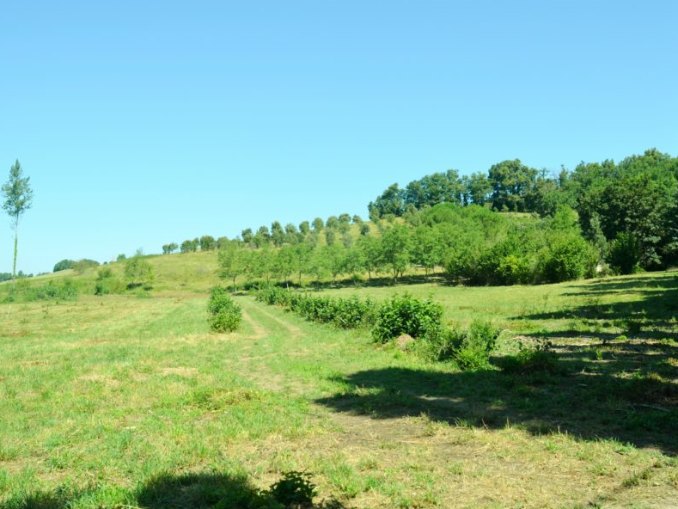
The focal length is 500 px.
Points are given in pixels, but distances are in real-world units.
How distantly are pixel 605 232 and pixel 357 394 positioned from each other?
74.0m

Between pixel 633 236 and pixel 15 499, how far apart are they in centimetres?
7211

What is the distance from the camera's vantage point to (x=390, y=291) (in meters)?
70.4

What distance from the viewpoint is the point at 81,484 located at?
6.53 metres

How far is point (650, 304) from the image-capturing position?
25741 mm

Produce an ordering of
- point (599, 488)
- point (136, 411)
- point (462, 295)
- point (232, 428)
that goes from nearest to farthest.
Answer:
point (599, 488)
point (232, 428)
point (136, 411)
point (462, 295)

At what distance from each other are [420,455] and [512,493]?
5.59 ft

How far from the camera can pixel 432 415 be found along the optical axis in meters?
9.28

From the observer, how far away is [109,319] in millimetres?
41602

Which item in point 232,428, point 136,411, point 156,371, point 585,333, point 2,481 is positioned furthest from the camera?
point 585,333

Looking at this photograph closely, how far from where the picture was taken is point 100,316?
1759 inches

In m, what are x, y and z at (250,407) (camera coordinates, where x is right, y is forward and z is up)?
(-1.85, 10.46, -3.23)

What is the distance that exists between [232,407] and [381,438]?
3.91 metres

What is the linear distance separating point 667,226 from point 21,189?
94.7 metres

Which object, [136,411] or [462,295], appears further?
[462,295]

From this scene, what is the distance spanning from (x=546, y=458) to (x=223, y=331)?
23250 mm

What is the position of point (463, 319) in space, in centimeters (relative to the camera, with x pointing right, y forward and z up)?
(680, 2670, -354)

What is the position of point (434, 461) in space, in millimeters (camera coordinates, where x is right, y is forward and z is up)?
(1345, 6890, -2903)

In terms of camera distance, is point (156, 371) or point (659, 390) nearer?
point (659, 390)

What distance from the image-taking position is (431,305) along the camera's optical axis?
19170 mm

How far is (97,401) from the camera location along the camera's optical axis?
11.7 m

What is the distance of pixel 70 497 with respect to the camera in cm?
606
